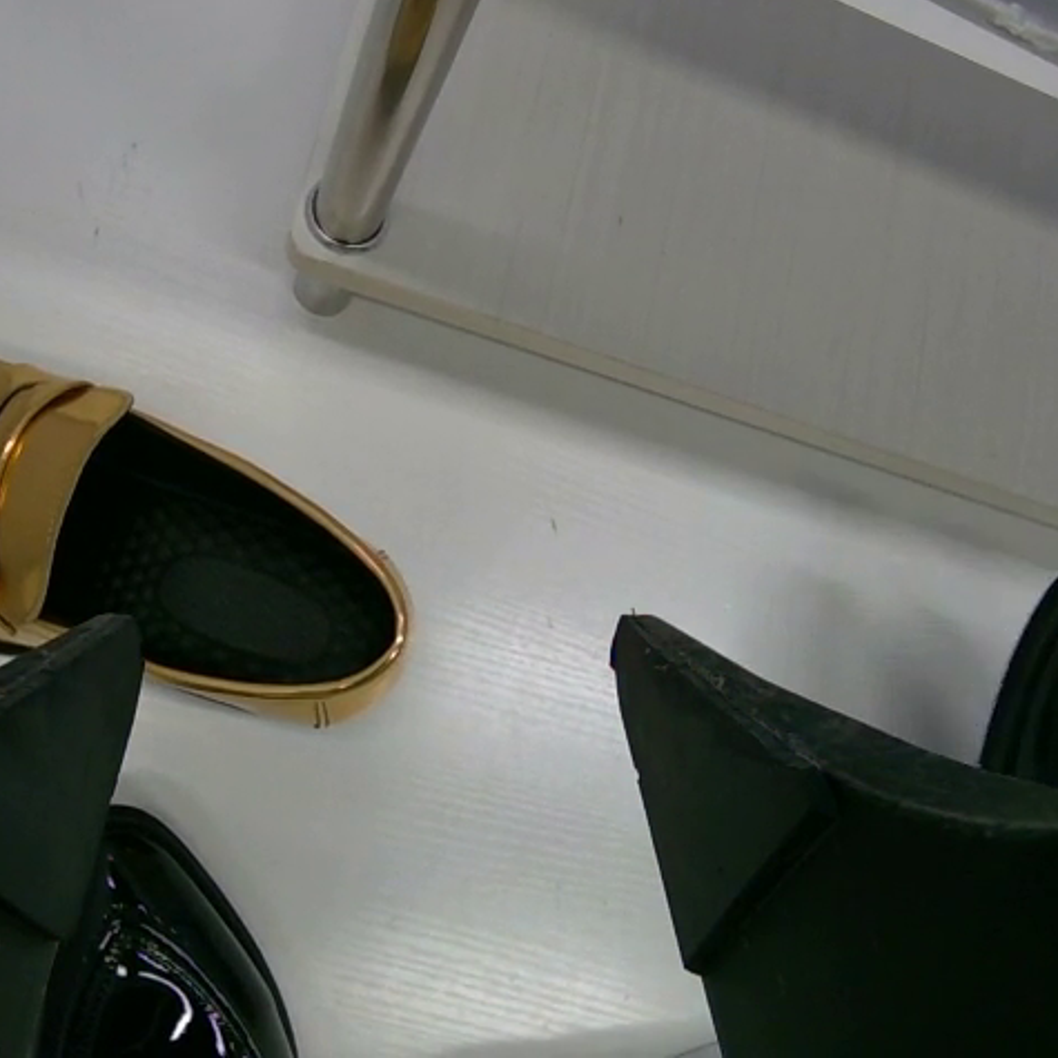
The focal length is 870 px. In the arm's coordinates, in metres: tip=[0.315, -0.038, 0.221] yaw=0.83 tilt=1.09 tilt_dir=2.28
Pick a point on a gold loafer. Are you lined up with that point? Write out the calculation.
Gold loafer: pixel (25, 513)
Spot straight below the gripper: (282, 668)
Offset right in the image ≈ -0.082 m
Offset up in the image ≈ 0.044 m
Image right, in the arm's axes = (cos(yaw), sin(yaw)) = (cos(0.83), sin(0.83)) = (0.675, 0.738)
Image up, in the arm's axes = (-sin(yaw), cos(yaw)) = (-0.738, 0.675)
Move = offset right × image right + offset up × image up = -0.082 × (0.675, 0.738) + 0.044 × (-0.738, 0.675) = (-0.088, -0.031) m
Goal = tip + move = (0.315, -0.038) + (-0.088, -0.031) = (0.227, -0.069) m
Length of the move = √((-0.088)² + (-0.031)²) = 0.093 m
Lined up (within 0.02 m)? 0.093 ≥ 0.02, so no
